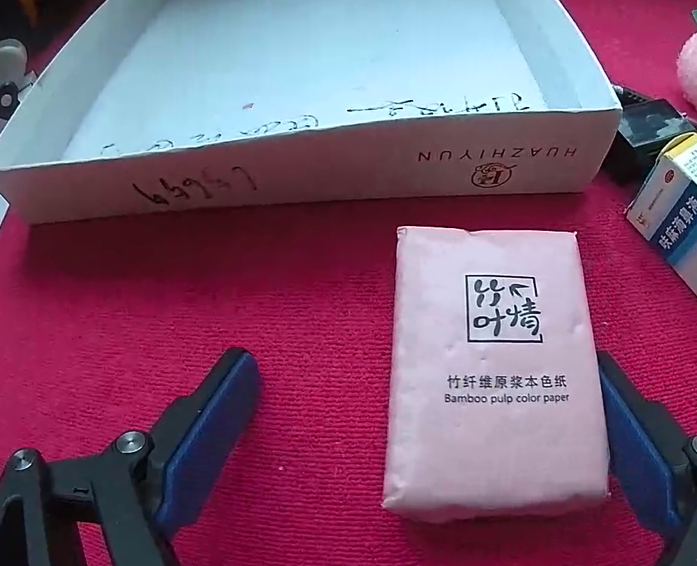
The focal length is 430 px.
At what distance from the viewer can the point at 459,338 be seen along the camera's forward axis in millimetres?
95

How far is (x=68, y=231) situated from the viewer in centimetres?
16.1

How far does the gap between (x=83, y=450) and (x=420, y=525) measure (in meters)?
0.11

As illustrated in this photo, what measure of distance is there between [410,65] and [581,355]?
6.19 inches

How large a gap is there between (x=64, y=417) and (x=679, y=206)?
0.717ft

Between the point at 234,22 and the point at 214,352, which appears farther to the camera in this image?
the point at 234,22

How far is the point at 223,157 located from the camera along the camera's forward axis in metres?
0.12

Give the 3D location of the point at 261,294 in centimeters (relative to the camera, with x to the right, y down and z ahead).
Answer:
(-2.8, 0.4, 13.8)

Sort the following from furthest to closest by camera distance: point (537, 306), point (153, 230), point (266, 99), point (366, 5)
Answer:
point (366, 5)
point (266, 99)
point (153, 230)
point (537, 306)

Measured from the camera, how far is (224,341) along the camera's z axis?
13.1 cm

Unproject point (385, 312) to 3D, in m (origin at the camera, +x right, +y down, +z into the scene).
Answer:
(0.011, 0.009, 0.130)

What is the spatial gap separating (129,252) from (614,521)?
0.18m

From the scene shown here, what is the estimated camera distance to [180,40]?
0.740 feet

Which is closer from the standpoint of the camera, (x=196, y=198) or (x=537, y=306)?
(x=537, y=306)

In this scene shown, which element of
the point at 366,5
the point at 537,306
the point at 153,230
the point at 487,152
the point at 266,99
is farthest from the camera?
the point at 366,5

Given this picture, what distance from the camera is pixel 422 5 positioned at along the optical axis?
0.22 metres

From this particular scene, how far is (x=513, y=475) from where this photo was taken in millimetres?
79

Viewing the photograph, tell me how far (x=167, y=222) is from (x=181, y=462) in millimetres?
105

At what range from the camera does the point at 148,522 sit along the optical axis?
0.194ft

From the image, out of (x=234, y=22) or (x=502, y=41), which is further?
(x=234, y=22)

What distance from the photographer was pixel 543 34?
0.16 m

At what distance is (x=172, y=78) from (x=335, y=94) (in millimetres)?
99

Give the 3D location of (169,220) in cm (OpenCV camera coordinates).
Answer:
(-7.0, -2.3, 15.7)
